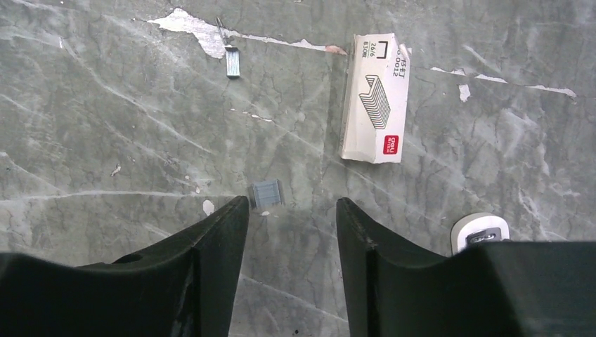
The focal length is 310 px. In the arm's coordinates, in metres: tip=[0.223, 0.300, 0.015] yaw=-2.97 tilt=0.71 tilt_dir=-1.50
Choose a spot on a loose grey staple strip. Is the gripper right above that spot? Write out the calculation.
Loose grey staple strip: pixel (267, 192)
Spot straight below the gripper: (291, 201)
Error right in the image ≈ -0.011 m
Error up in the image ≈ 0.005 m
Image right, in the arm's axes = (cos(yaw), sin(yaw)) = (cos(-2.97), sin(-2.97)) = (-0.985, -0.171)
Image up, in the arm's axes = (-sin(yaw), cos(yaw)) = (0.171, -0.985)
Move = error right × image right + error up × image up = -0.011 × (-0.985, -0.171) + 0.005 × (0.171, -0.985) = (0.012, -0.003) m
New position = tip + move = (0.223, 0.300) + (0.012, -0.003) = (0.235, 0.297) m
Length of the move = √(0.012² + (-0.003)²) = 0.012 m
Lined up (within 0.02 m)? 0.012 < 0.02, so yes
